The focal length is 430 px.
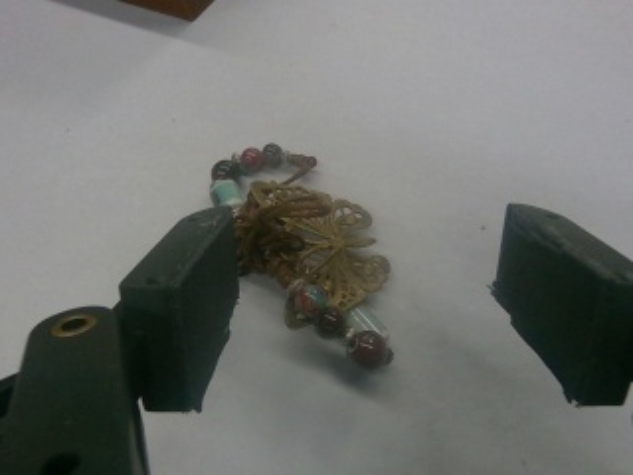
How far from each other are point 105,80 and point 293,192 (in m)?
0.112

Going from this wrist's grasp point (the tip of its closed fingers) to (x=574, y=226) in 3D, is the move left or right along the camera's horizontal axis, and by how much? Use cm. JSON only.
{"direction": "right", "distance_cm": 3.8}

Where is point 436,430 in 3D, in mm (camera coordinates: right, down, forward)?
(32, 51, 112)

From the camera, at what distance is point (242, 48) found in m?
0.193

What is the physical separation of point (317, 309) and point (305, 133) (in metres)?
0.079

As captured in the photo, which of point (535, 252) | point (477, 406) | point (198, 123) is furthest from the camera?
point (198, 123)

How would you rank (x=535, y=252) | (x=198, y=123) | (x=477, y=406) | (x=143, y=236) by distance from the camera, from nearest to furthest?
(x=535, y=252) < (x=477, y=406) < (x=143, y=236) < (x=198, y=123)

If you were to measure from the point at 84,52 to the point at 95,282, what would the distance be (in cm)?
11.9

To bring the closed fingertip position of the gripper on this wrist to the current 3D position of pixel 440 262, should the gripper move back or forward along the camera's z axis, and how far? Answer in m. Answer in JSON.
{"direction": "forward", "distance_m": 0.024}

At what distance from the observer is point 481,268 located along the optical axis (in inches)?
5.26

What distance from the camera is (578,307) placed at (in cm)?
7.3

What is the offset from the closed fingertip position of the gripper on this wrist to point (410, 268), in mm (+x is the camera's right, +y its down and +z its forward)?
(15, 3, 23)

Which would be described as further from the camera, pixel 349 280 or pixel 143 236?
pixel 143 236

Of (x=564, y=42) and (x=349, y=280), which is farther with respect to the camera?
(x=564, y=42)

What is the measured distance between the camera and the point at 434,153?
15.7 centimetres

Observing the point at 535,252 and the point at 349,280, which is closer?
the point at 535,252

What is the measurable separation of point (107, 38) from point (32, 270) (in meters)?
0.118

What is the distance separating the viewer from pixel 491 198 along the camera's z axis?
0.478ft

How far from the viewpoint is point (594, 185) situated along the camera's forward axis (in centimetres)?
14.6

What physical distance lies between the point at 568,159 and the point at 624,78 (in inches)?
2.13

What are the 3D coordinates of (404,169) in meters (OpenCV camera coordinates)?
(0.032, -0.025, 0.154)

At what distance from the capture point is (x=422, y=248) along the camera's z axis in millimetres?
138

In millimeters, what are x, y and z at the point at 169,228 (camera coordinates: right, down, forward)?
(-50, -3, 149)

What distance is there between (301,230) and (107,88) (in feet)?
0.390

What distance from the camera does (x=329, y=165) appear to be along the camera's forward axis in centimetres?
15.7

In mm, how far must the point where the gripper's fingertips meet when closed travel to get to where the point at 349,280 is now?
15

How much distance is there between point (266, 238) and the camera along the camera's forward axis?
12.8cm
